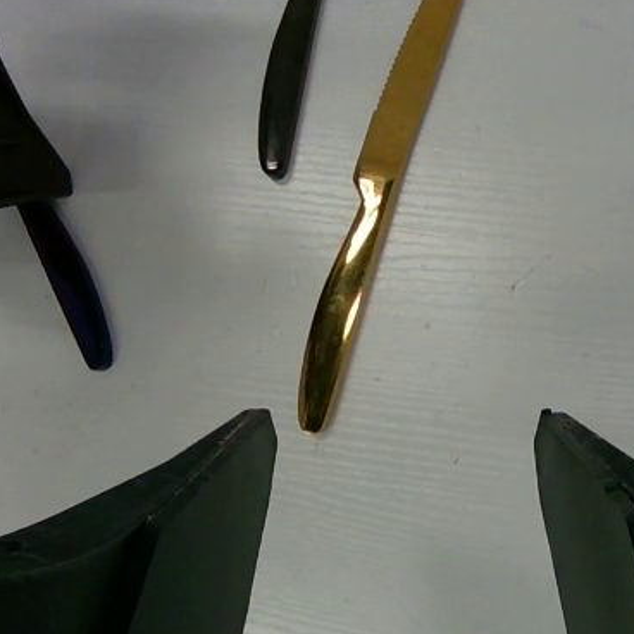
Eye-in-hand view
Query: If motion from the black knife near (293, 76)'s position to the gold serrated metal knife near (400, 111)'s position continued one more equal step, would it end up to the left or right of the gold serrated metal knife near (400, 111)?
Result: Right
Query: Which side edge of the image does the gold serrated metal knife near (400, 111) fail to be nearer to than the black knife near (293, 76), right or left?
Result: Left
